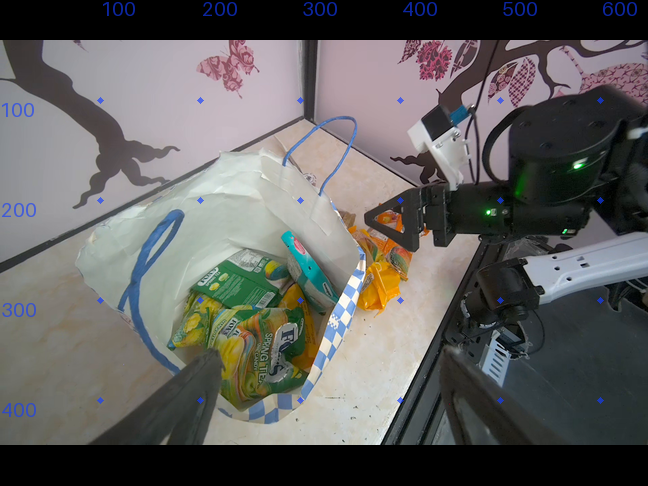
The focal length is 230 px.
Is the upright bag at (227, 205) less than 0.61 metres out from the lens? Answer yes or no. Yes.
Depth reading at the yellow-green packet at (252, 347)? 0.312 metres.
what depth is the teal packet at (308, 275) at 0.346 metres.
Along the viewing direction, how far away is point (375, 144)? 0.797 metres.
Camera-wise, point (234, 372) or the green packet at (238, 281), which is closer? Point (234, 372).
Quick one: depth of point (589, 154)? 0.153 metres.
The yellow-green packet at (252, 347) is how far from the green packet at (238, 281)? 0.145 metres.
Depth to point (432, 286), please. 0.511 metres.
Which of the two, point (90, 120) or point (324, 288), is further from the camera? Point (90, 120).
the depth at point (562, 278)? 0.338 metres.
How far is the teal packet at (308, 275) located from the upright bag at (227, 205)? 0.169 metres.
